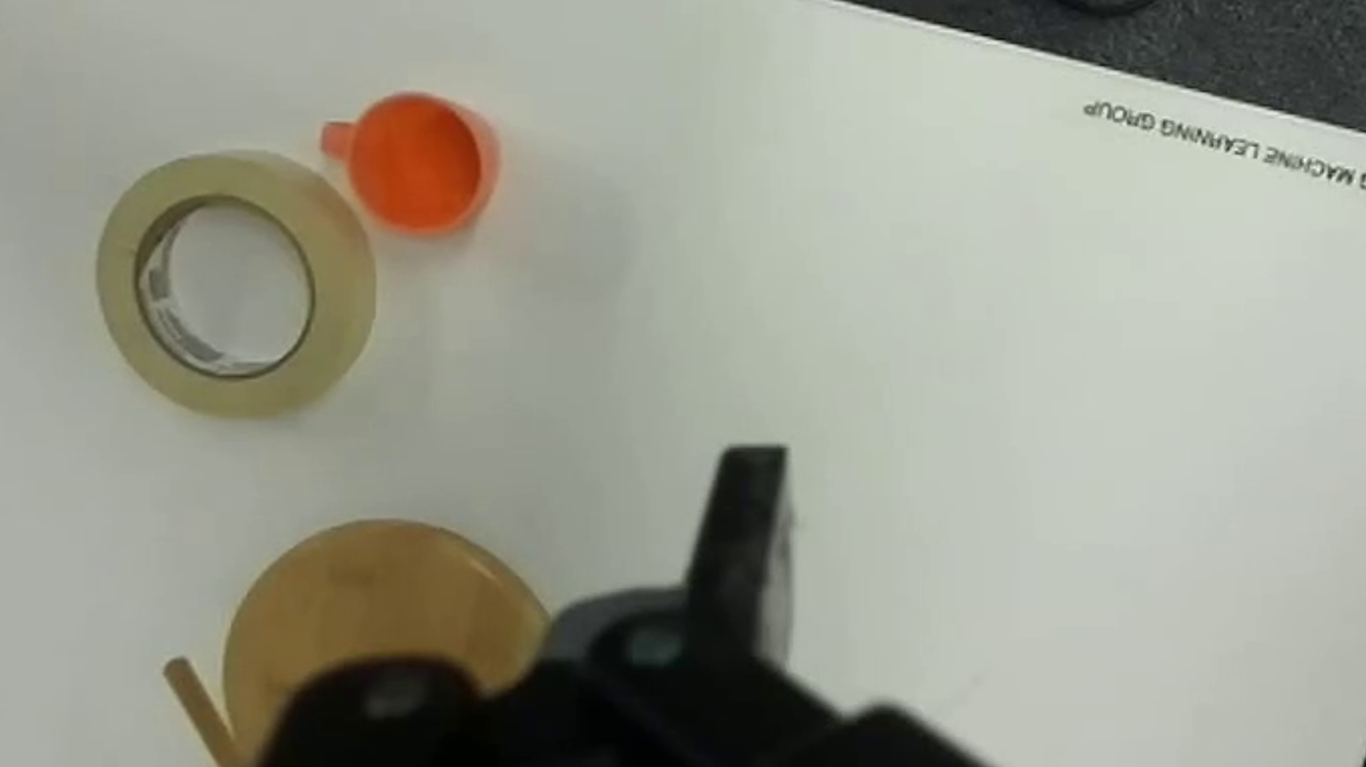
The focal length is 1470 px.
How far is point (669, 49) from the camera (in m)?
0.62
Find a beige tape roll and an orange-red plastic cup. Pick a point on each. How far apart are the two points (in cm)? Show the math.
Beige tape roll: pixel (223, 386), depth ~ 63.9 cm
Orange-red plastic cup: pixel (412, 149), depth ~ 62.3 cm
Difference in the image plane ~ 13.3 cm
Depth difference = 63.9 - 62.3 = 1.6 cm
Straight-line distance = sqrt(difference in the image plane**2 + depth difference**2) = sqrt(13.3**2 + 1.6**2) = 13.4 cm
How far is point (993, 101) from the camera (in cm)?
61.6
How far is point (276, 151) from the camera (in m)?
0.65
